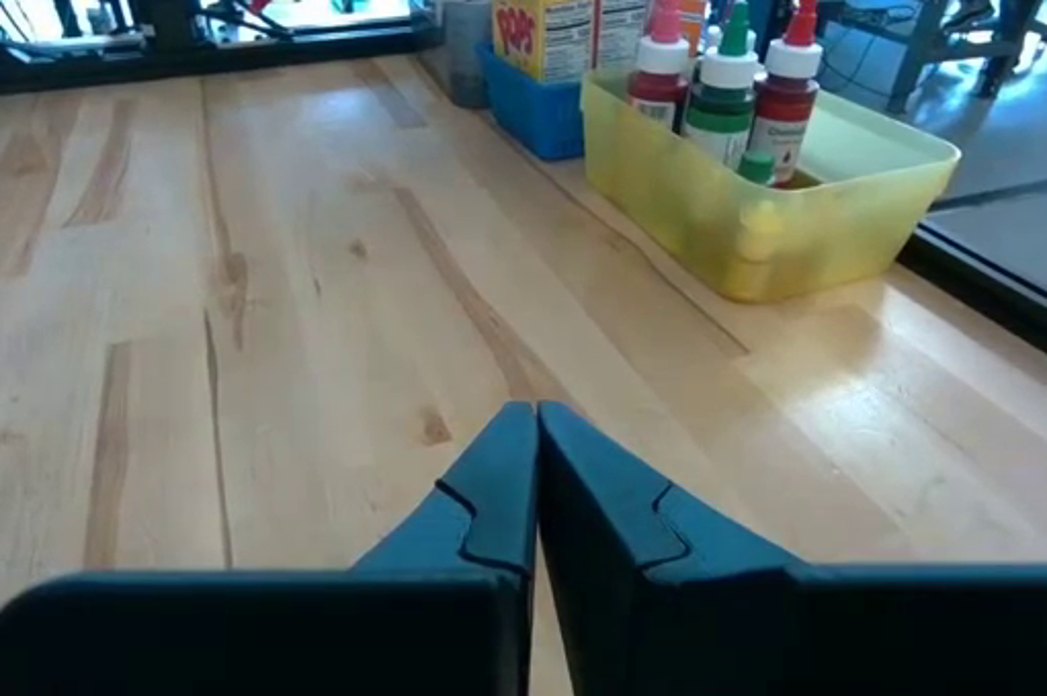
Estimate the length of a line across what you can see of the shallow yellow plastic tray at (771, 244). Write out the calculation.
True span: about 18.6 cm
Edge pixels: (589, 178), (927, 209)
Span in the image = sqrt((927 - 589)^2 + (209 - 178)^2) = 339 px
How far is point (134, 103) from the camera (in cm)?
56.8
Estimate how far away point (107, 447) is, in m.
0.258
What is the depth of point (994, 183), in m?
2.245
